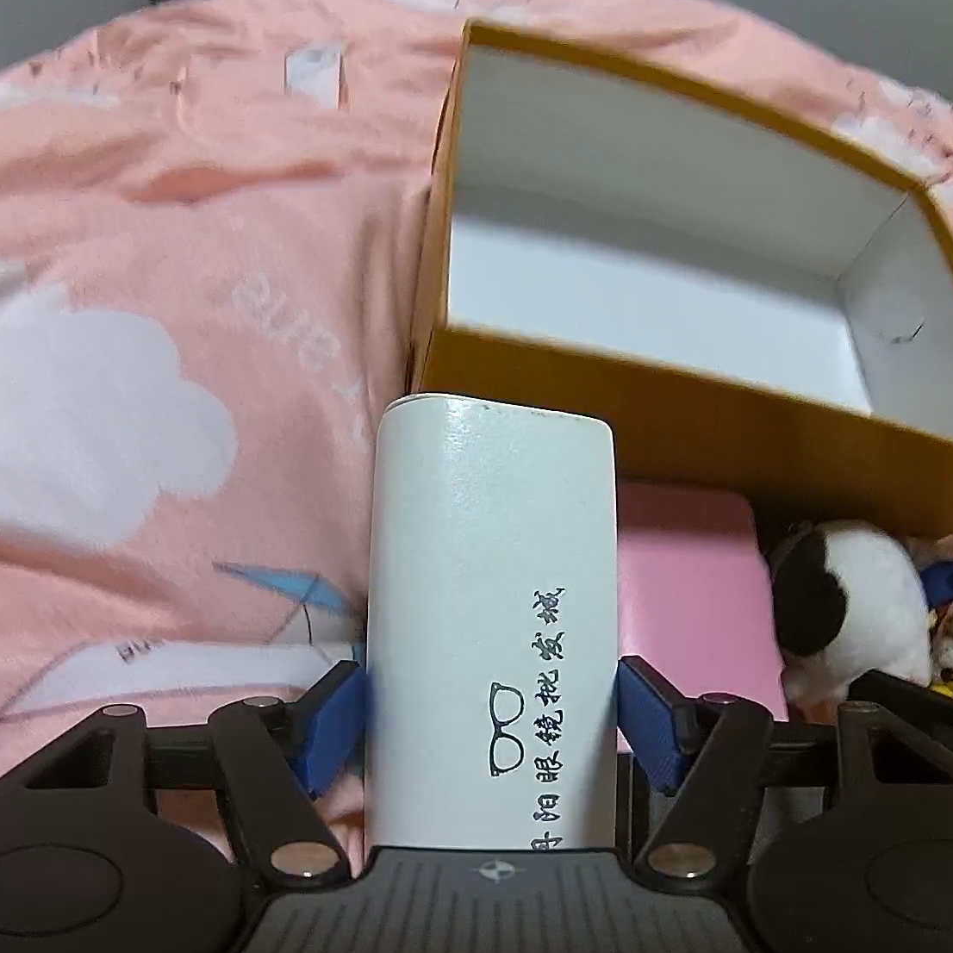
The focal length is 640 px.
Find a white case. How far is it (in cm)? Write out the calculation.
Position in the image: (493, 597)
Edge pixels: (368, 621), (617, 625)
Span in the image = sqrt((617 - 368)**2 + (625 - 621)**2) = 249 px
True span ~ 5.7 cm
Distance from the camera = focal length * true span / span in the image = 640 * 5.7 / 249 = 14.7 cm
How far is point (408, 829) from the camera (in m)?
0.126
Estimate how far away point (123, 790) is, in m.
0.067
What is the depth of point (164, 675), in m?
0.142
